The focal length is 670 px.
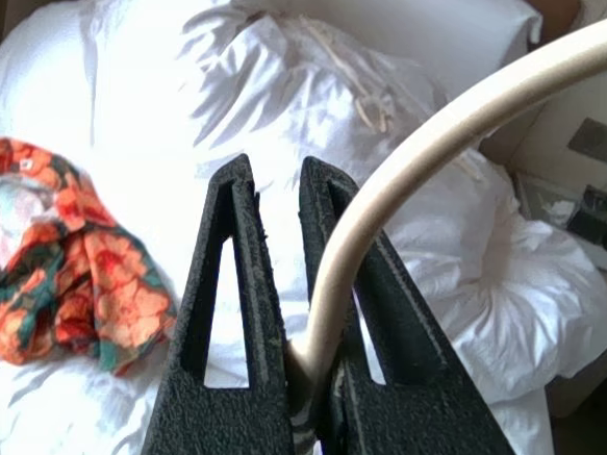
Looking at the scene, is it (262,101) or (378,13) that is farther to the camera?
(378,13)

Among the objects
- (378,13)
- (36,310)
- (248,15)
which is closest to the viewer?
(36,310)

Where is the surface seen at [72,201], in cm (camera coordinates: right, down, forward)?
(-32.9, -3.7, 92.5)

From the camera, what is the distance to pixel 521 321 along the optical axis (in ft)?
3.46

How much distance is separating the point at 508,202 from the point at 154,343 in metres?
0.74

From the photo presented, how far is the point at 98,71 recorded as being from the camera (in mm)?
1028

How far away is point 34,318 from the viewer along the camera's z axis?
82.0cm

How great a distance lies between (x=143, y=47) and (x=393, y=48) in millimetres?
538

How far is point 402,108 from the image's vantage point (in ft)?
3.54

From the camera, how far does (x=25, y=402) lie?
2.644ft

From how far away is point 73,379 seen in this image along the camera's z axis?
2.798ft

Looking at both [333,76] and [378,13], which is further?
[378,13]

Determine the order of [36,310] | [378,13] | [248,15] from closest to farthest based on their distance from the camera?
1. [36,310]
2. [248,15]
3. [378,13]

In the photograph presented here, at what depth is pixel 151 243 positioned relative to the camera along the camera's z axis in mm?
929

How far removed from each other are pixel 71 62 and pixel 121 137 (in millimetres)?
198

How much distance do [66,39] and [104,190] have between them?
300 mm

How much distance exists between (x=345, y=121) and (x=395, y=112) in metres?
0.15

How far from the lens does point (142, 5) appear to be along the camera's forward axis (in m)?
0.99

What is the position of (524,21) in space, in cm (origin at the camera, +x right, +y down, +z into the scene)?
(39.2, -37.1, 124.4)

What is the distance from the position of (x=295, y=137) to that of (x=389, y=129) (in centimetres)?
16.2

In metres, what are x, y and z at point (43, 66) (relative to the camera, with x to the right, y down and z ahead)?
(-0.435, -0.269, 1.075)

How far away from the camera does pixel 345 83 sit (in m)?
0.98
